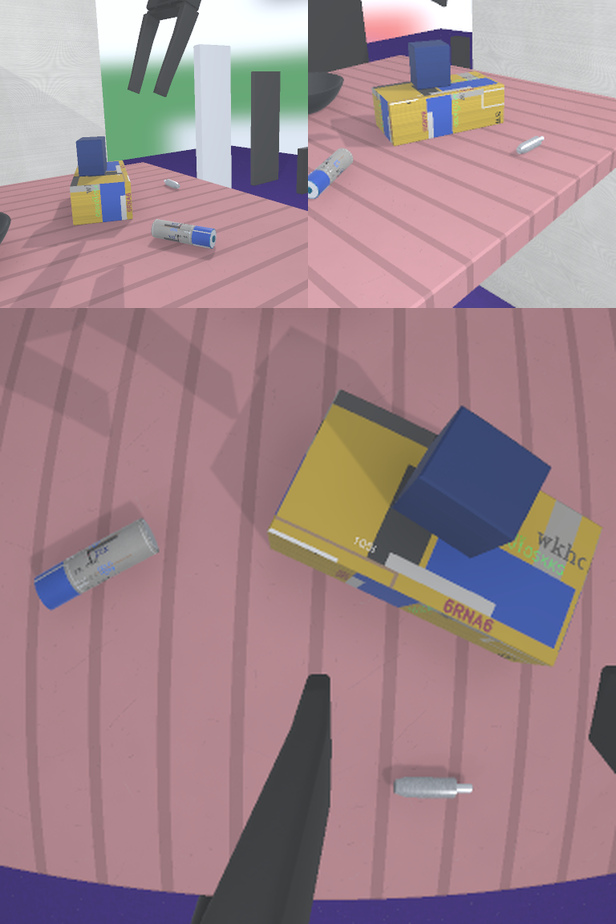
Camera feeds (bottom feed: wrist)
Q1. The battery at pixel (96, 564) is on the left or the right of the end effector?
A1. Left.

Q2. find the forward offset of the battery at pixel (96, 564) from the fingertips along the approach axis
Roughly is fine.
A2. 14 cm.

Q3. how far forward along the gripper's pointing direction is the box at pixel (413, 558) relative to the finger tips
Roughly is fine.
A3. 13 cm.

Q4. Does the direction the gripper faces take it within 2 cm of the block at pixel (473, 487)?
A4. No.

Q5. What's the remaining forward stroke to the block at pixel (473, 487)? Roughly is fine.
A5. 9 cm.

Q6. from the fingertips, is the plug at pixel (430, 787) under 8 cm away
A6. No.

